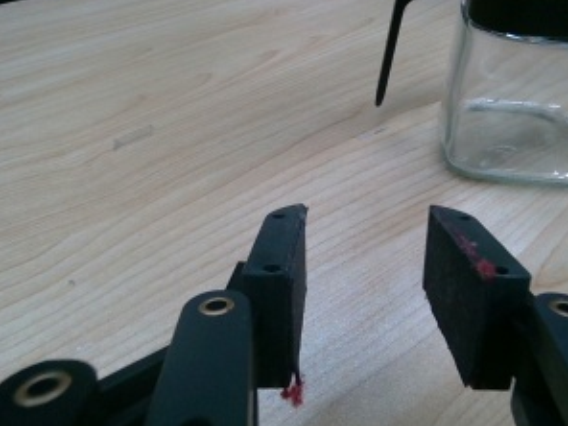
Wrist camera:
what depth is the point at (x=37, y=144) at
Use inches.
9.2 inches
Which one is closer up, the point at (x=150, y=71) or the point at (x=459, y=73)?
the point at (x=459, y=73)
Give me the depth of the point at (x=260, y=89). Use inches.
9.9 inches
what is distance of the point at (x=269, y=185) to the camera
Use inches.
7.5 inches
